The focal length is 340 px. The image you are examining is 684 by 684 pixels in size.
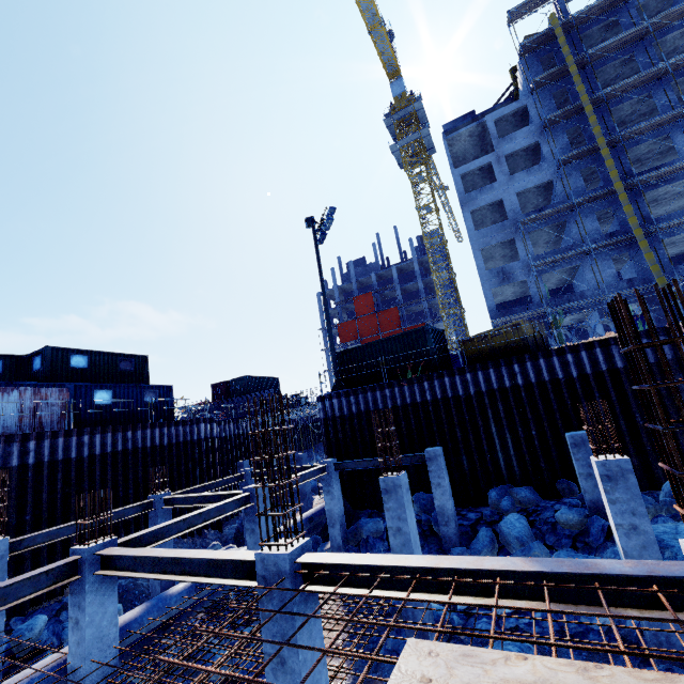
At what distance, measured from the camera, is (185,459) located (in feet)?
65.9

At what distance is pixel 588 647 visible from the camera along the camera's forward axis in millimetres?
2559

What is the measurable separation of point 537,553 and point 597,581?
8.67 m

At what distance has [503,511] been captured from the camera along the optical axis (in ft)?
43.0

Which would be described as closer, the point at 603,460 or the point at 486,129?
the point at 603,460

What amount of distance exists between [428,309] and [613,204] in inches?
1257

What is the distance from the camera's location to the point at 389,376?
62.0 feet

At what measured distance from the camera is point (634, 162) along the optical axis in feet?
98.4

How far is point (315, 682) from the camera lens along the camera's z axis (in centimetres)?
464

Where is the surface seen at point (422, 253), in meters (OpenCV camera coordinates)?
(15.93, -17.40, 67.50)

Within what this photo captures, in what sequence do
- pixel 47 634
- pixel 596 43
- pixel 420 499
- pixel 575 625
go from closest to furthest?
pixel 575 625
pixel 47 634
pixel 420 499
pixel 596 43

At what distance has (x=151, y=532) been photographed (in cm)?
830

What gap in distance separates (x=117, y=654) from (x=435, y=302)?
57.7m

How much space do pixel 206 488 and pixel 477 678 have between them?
15.9 m

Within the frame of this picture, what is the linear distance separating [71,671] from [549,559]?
8938mm

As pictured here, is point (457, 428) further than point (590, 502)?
Yes

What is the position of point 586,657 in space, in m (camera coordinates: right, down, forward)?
(5.31, 6.87, 7.44)

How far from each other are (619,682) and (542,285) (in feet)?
103

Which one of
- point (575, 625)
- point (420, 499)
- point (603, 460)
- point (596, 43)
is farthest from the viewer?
point (596, 43)

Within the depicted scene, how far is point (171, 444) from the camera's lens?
63.9 ft

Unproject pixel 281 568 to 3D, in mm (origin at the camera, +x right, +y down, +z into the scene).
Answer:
(-842, 3152, 4770)

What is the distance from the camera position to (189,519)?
9.25m
